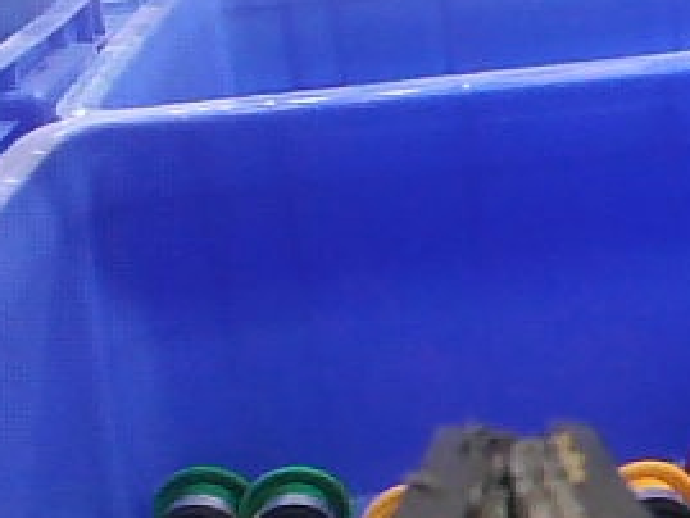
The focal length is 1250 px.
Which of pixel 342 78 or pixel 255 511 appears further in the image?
pixel 342 78

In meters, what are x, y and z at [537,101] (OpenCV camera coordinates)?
(0.065, -0.053, 0.420)

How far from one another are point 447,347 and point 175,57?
0.24m

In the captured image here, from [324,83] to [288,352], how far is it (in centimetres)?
31.4

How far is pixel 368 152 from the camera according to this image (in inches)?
16.90

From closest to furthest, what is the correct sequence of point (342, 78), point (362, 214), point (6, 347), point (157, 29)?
point (6, 347) < point (362, 214) < point (157, 29) < point (342, 78)

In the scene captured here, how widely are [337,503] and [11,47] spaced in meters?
0.27

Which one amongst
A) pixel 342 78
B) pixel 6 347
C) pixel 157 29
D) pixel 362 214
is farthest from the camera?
pixel 342 78

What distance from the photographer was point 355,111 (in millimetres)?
425

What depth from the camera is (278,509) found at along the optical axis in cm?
43.3

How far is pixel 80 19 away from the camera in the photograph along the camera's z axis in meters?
0.68

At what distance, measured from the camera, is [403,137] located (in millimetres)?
427

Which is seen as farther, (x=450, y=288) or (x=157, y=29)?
(x=157, y=29)

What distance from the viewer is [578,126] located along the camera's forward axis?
1.385 feet

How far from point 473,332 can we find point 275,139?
9.9cm

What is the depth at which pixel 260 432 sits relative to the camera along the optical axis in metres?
0.47

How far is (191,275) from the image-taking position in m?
0.45

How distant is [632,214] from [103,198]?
0.18 m

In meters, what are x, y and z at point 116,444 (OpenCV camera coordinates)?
(-0.077, 0.063, 0.447)

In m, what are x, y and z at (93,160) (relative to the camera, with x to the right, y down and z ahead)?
(-0.083, -0.033, 0.434)

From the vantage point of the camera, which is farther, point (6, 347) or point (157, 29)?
point (157, 29)

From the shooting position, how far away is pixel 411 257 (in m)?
0.44

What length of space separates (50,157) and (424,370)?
0.488 ft
